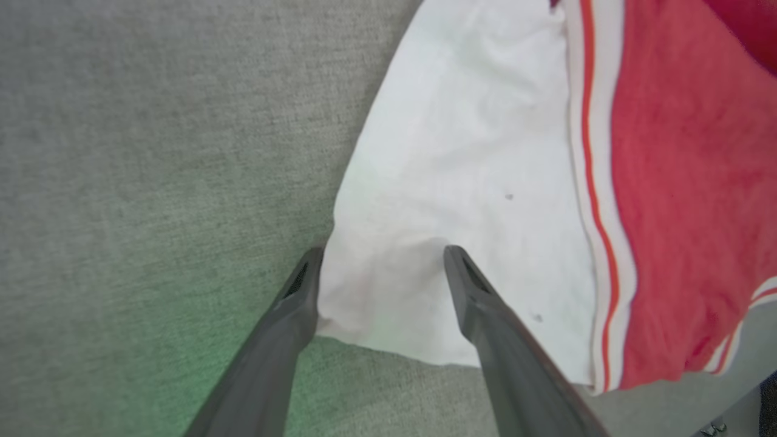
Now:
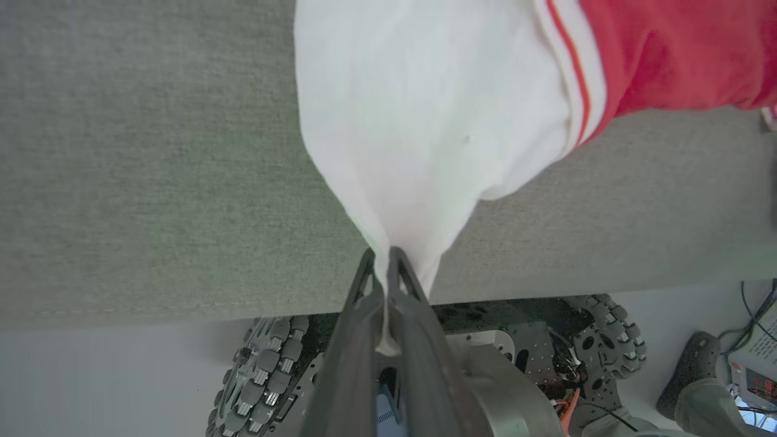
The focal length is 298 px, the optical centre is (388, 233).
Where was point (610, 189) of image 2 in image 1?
[623, 412]
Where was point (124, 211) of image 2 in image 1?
out of view
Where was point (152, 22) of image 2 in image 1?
out of view
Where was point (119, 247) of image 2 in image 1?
out of view
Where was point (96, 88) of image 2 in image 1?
out of view
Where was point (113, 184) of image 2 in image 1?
out of view
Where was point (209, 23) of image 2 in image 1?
out of view
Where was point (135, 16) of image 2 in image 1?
out of view
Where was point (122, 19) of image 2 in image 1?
out of view
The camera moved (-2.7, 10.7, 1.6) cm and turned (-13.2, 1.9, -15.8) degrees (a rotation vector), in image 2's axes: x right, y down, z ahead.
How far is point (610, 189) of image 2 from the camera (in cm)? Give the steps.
In image 1: (623, 412)
Lens distortion: too large to triangulate
Depth ≈ 15.4 cm
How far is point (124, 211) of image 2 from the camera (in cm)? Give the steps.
In image 1: out of view, so can't triangulate
Depth ≈ 10.3 cm
